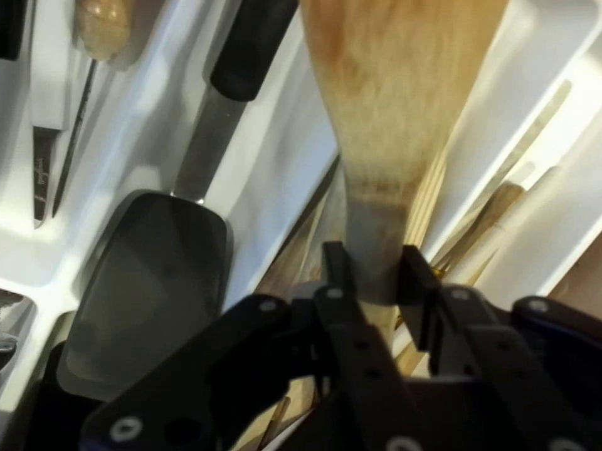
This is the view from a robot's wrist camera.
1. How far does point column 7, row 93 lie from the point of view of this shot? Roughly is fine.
roughly 23 cm
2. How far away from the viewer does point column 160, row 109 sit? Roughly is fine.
roughly 25 cm
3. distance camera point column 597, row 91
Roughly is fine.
roughly 32 cm
